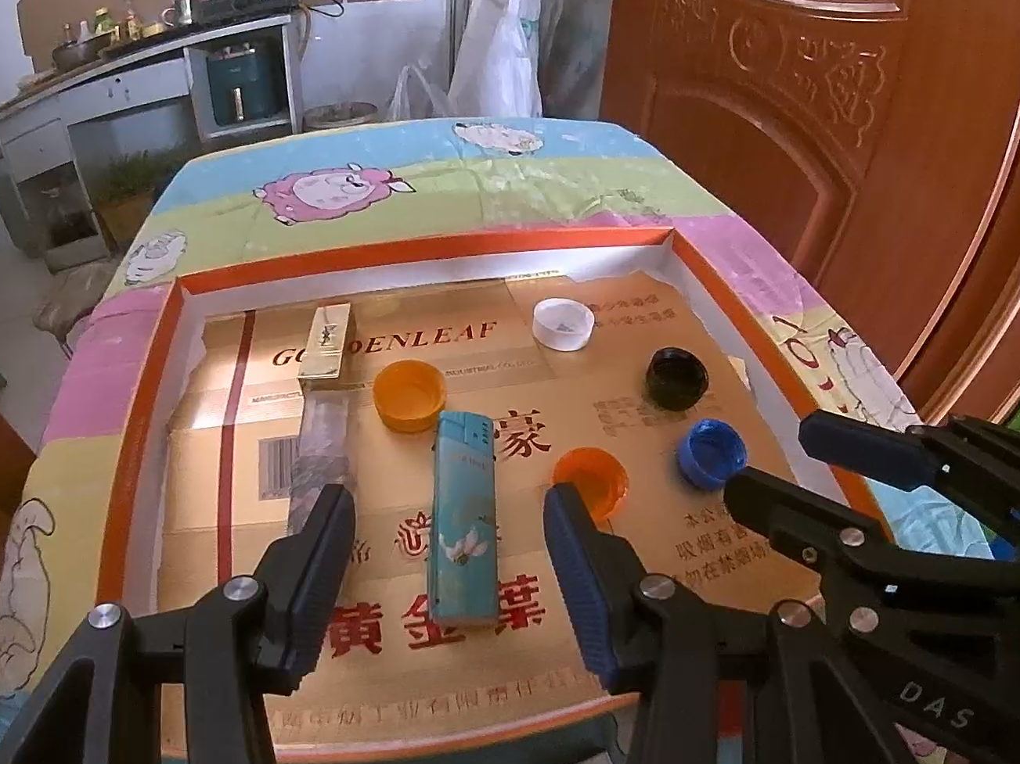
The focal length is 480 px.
<question>How broad is the long teal flower-printed lighter at pixel (462, 521) in cm? Write numbers in words.</question>
<answer>two centimetres</answer>
<question>How far is the shallow orange-rimmed cardboard tray at pixel (141, 442) from the orange cap at pixel (589, 474) in cm? Write numbers in words.</question>
<answer>nineteen centimetres</answer>
